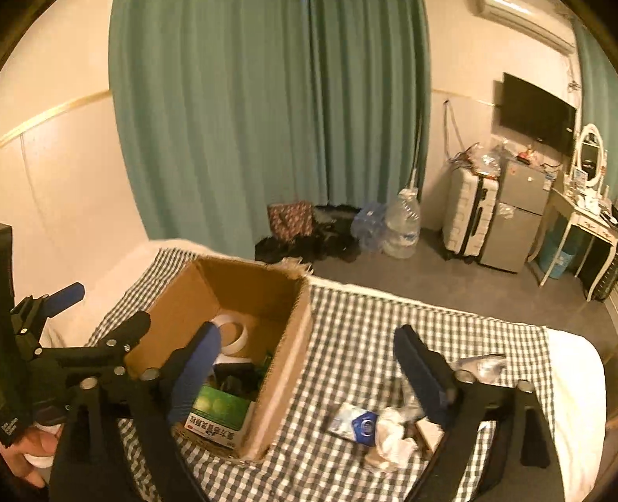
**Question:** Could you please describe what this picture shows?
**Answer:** Dark robotic gripper parts reach over a covered surface holding an open cardboard box and a few small items, in a room with curtains, a suitcase, a small fridge and a wall-mounted screen.

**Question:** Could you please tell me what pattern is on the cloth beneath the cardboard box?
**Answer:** It has a black and white checked pattern.

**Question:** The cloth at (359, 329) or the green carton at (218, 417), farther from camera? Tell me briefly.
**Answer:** My answer is the cloth.

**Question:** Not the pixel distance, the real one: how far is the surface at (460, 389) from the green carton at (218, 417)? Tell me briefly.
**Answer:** Around 11.8 inches.

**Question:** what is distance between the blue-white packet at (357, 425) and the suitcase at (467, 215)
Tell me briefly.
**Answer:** Best guess: 58.8 inches.

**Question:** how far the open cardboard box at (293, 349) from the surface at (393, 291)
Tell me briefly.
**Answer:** I'd say 46.1 inches.

